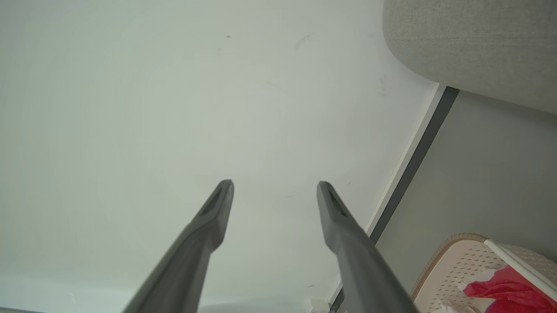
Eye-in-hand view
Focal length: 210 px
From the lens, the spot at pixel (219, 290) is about 0.85 metres away.
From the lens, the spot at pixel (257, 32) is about 0.46 metres away.
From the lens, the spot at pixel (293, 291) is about 0.88 metres away.
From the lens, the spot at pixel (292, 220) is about 0.70 metres away.
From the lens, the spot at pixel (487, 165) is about 0.43 metres away.
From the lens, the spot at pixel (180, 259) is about 0.07 metres away.
